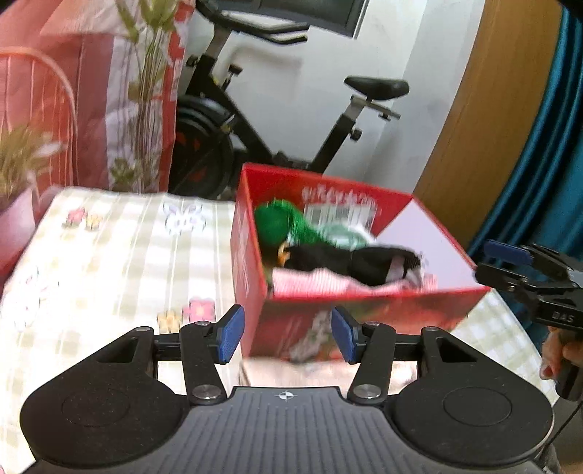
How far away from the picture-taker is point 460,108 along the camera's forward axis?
0.599 meters

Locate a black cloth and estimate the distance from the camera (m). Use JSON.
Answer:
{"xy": [357, 261], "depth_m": 0.327}

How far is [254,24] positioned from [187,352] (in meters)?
0.844

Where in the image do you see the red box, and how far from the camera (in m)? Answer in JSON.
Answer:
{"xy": [364, 313], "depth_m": 0.237}

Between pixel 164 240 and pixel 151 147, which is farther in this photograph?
pixel 151 147

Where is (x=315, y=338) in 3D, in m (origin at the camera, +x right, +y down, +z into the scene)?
(0.027, 0.087, 0.250)

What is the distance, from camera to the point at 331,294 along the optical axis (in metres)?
0.213

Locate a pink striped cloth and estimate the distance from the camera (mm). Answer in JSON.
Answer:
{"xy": [317, 282], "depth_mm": 265}

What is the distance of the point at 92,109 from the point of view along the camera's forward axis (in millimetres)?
420

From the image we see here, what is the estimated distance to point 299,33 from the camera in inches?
37.95

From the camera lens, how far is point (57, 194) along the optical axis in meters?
0.388

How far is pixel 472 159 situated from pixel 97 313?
0.967 metres

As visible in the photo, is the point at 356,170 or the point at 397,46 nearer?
the point at 397,46

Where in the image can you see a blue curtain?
(539, 145)

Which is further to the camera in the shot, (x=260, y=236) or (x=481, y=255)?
(x=481, y=255)

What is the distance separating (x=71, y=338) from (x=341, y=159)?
53.02 inches

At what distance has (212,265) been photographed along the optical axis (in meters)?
0.378

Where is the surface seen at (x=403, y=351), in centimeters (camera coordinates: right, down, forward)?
(4.4, 4.0, 9.2)

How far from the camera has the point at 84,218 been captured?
370mm

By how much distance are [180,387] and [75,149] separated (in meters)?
0.517

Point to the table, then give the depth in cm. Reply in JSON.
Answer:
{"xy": [91, 255], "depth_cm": 32.1}

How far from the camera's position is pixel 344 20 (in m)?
0.974
